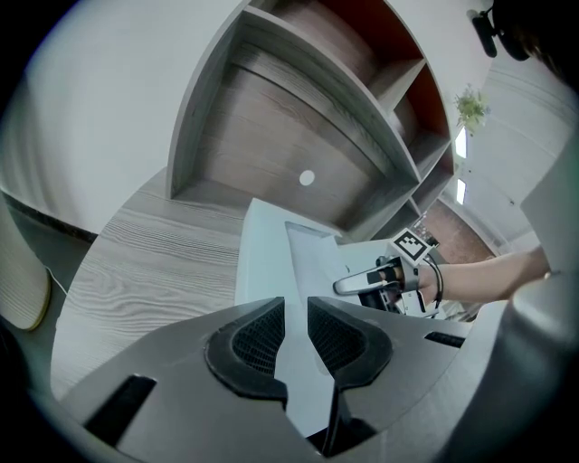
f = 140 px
Operator: How far apart are the spot at <333, 290> and the spot at <214, 290> in real space, point to point? Use a full sentence.
Robot: The vector from the spot at <333, 290> to the spot at <214, 290> has a length of 185 millimetres.
Operator: How far apart are the spot at <255, 112> and the spot at <173, 178> in real space, point to point? Use a full sentence.
Robot: The vector from the spot at <255, 112> to the spot at <173, 178> has a length of 222 millimetres.
Operator: How far apart are the spot at <335, 174> and the spot at <384, 250> in real space, point to point? Use a full sentence.
Robot: The vector from the spot at <335, 174> to the spot at <384, 250> has a length of 305 millimetres.
Operator: What depth does the camera see the spot at <214, 290> at? Use a full sentence.
Robot: The distance from the camera to the spot at <214, 290> is 147 millimetres.
